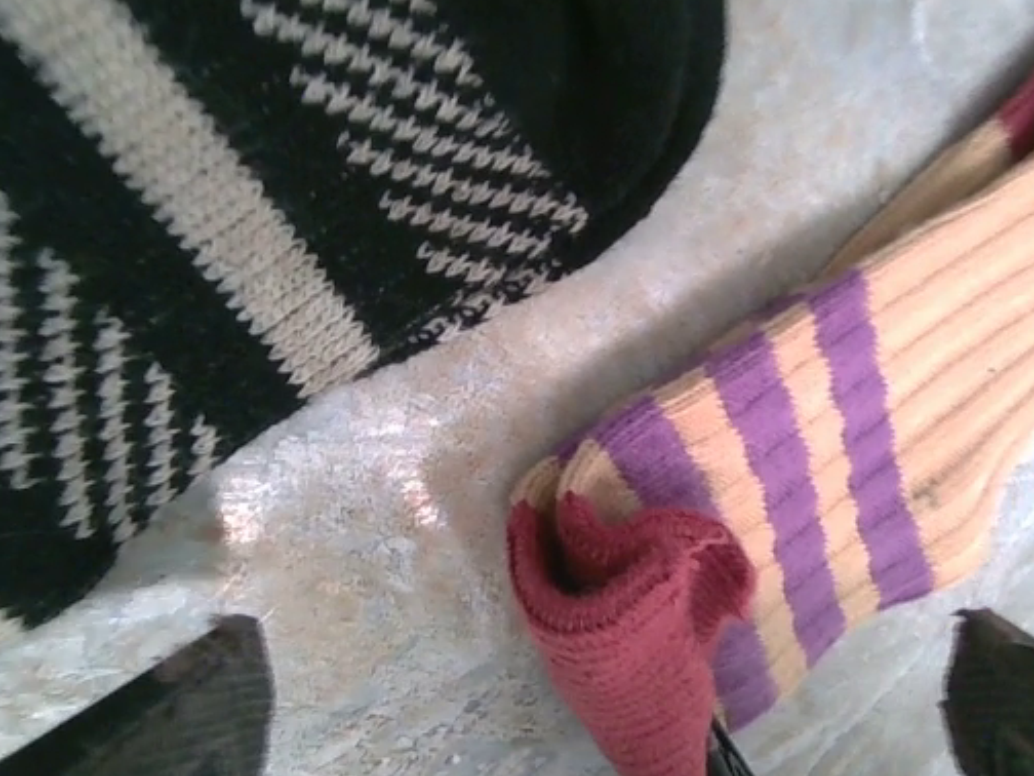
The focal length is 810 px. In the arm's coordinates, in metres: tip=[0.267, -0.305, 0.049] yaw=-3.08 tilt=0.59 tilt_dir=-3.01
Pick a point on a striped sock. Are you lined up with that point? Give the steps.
Striped sock: pixel (831, 458)
Going straight down, the gripper lands at: (493, 532)
Error right in the image ≈ 0.068 m
Error up in the image ≈ -0.008 m, ignoring height (the point only appears above the landing spot because of the viewpoint)
Image right, in the arm's axes = (cos(yaw), sin(yaw)) = (cos(-3.08), sin(-3.08)) = (-0.998, -0.062)
Image up, in the arm's axes = (-sin(yaw), cos(yaw)) = (0.062, -0.998)
Move = error right × image right + error up × image up = 0.068 × (-0.998, -0.062) + (-0.008) × (0.062, -0.998) = (-0.068, 0.004) m
Target = tip + move = (0.267, -0.305) + (-0.068, 0.004) = (0.199, -0.301) m
Length of the move = √((-0.068)² + 0.004²) = 0.068 m
Lined up (within 0.02 m)? 0.068 ≥ 0.02, so no
